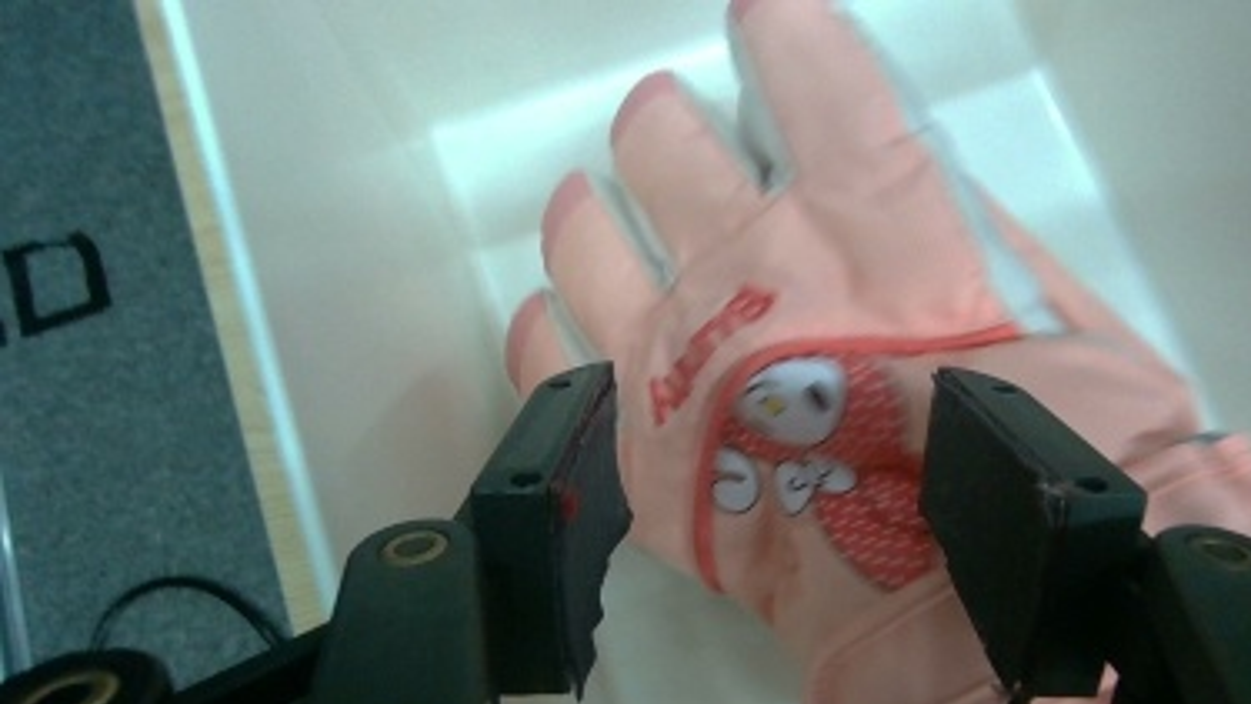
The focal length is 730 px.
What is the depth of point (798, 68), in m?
0.12
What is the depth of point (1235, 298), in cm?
20.7
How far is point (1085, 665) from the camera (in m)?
0.07
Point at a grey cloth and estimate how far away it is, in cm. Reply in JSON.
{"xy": [125, 475], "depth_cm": 91.0}
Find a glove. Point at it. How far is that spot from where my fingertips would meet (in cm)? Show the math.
Where the fingertips would meet: at (769, 449), depth ≈ 11.4 cm
Glove: at (792, 265), depth ≈ 12.4 cm
Ahead = object depth − fingertip depth = 12.4 − 11.4 = 1.0 cm
Right of the fingertips ≈ 0.5 cm
Down from the fingertips ≈ -3.1 cm
Distance = √(ahead² + right² + down²) = √(1.0² + 0.5² + (-3.1)²) = 3.3 cm
